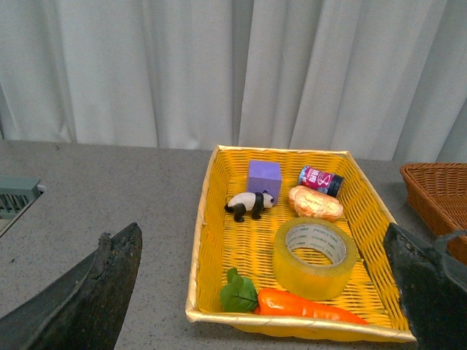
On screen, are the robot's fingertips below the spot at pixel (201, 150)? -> yes
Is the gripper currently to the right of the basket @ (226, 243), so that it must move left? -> yes
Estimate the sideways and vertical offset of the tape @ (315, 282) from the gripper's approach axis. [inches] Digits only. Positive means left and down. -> (-3.7, 9.1)
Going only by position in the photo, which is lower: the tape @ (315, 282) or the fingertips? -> the tape @ (315, 282)
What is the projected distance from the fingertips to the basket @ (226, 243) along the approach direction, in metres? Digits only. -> 0.272
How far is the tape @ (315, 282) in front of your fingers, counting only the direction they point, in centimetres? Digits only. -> 17.3
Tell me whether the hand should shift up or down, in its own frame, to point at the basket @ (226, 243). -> down
